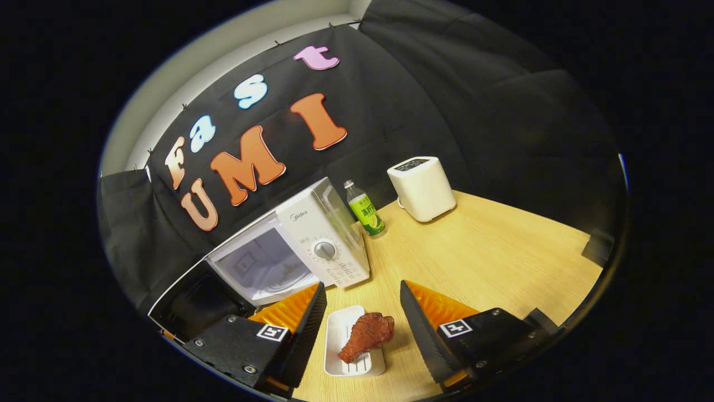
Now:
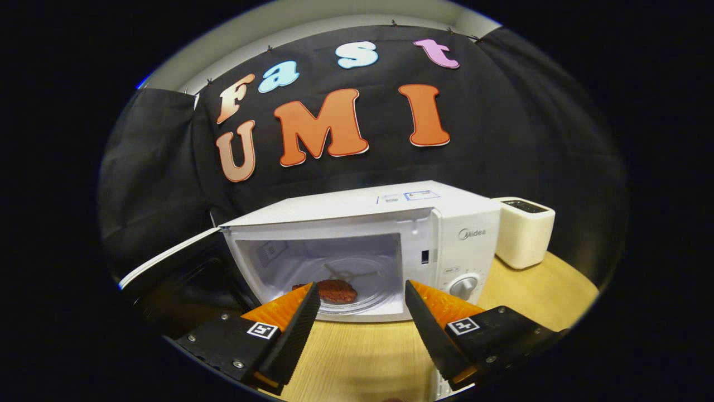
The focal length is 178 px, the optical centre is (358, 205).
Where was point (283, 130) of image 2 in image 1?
[223, 178]
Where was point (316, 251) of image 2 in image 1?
[278, 257]
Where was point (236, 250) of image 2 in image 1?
[218, 269]
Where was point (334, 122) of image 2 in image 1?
[254, 158]
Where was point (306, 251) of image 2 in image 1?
[272, 260]
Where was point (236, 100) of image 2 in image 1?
[180, 165]
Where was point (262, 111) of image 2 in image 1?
[202, 168]
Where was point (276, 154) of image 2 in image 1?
[227, 198]
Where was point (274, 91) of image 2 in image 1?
[203, 148]
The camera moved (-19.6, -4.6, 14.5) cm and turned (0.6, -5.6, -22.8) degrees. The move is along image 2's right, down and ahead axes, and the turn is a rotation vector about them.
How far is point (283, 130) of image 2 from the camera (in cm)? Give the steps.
Match in image 1: (223, 178)
Lens distortion: too large to triangulate
Depth by eye ≈ 62.5 cm
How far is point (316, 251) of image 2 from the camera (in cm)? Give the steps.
Match in image 1: (278, 257)
Lens distortion: too large to triangulate
Depth by eye ≈ 52.1 cm
